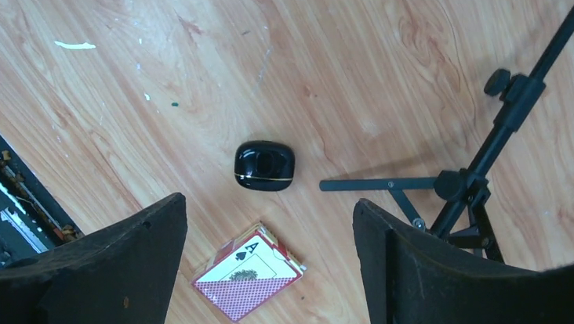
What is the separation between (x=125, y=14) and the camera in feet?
0.907

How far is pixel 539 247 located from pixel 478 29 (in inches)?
9.07

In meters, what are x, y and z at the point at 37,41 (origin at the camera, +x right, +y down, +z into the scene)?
(-0.213, -0.103, 0.281)

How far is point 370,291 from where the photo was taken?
0.119 meters

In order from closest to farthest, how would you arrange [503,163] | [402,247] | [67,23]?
[402,247] < [67,23] < [503,163]

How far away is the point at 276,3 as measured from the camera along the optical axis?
27.6cm

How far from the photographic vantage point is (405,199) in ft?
0.954

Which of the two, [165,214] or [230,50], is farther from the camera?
[230,50]

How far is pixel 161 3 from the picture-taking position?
0.275m

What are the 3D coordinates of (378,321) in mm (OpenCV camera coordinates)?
(30, 52, 110)

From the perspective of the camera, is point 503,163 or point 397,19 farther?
point 503,163

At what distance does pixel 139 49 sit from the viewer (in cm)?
28.4

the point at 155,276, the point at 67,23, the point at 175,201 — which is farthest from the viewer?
the point at 67,23

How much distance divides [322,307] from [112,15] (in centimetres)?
34.5

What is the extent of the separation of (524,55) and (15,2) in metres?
0.433

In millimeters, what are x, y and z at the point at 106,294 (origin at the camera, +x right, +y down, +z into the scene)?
(-43, 31, 79)

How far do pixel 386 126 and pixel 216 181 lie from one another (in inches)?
6.54

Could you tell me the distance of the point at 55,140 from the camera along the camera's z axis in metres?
0.306

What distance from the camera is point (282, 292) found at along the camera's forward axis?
1.166 ft

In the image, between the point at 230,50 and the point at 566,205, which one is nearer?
the point at 230,50

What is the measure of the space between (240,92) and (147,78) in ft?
0.267

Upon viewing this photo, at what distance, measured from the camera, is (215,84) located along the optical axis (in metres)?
0.294

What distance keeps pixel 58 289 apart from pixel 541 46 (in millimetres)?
367
